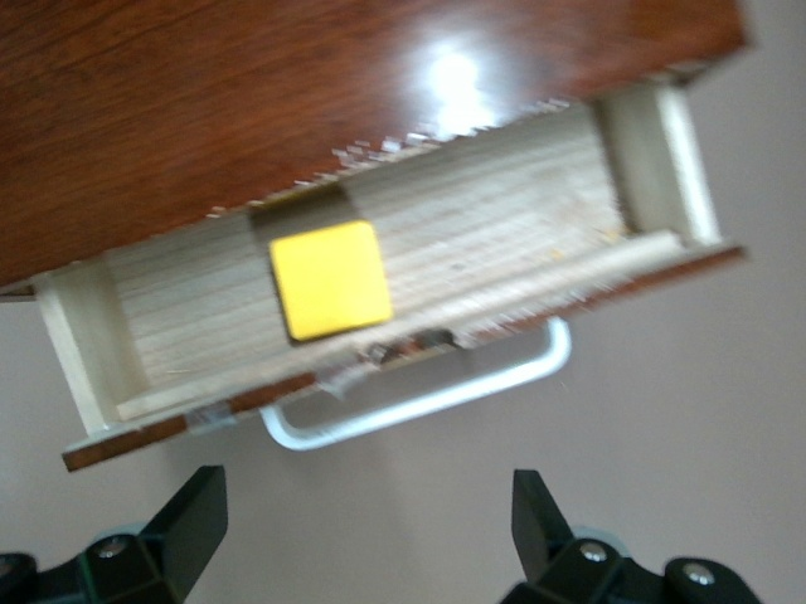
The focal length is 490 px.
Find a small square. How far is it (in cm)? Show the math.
Location: (329, 269)
Edge pixels: (280, 292), (382, 268)
Size in the image = sqrt((382 - 280)^2 + (292 - 268)^2) = 105 px
Real size: about 5.0 cm
Distance = focal length * real size / size in the image = 490 * 5.0 / 105 = 23.3 cm
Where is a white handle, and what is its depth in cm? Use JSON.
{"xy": [300, 439], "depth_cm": 25.1}
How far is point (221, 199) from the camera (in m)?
0.194
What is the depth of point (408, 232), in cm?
28.4
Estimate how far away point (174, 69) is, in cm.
19.2
